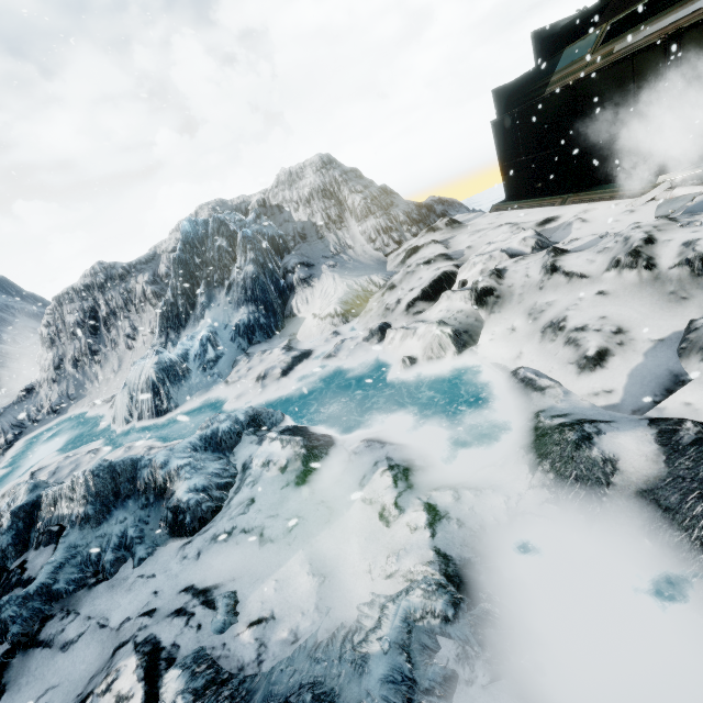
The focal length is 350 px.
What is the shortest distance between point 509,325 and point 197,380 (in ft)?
29.5

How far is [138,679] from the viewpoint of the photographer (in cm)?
328

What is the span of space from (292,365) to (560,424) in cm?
673

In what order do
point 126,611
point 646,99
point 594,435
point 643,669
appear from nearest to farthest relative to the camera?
point 643,669 → point 594,435 → point 126,611 → point 646,99

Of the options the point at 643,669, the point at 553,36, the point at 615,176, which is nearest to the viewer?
the point at 643,669

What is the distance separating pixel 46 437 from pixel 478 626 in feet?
55.0

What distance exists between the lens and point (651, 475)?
3328 millimetres

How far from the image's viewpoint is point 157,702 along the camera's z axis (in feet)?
10.2

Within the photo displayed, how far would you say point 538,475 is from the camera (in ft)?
12.9

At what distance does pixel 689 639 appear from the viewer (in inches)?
102

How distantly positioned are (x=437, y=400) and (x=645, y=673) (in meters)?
4.11

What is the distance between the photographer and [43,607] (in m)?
4.53

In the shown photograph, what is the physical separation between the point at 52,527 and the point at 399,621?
5.63m

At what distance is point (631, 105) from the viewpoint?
812 cm

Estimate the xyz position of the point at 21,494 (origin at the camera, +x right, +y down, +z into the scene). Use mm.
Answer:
(-5917, 2570, 6301)

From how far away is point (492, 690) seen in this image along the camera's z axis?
2.60 meters

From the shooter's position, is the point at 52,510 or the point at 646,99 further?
the point at 646,99

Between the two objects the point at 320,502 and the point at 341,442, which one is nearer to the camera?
the point at 320,502

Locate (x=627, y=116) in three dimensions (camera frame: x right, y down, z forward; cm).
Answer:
(651, -553, 829)

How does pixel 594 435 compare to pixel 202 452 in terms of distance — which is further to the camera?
pixel 202 452

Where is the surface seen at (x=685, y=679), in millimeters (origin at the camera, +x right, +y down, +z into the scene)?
(2327, 2281, 2445)

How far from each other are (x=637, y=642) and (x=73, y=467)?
11.5 meters

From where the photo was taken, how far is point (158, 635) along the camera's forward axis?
3717 millimetres
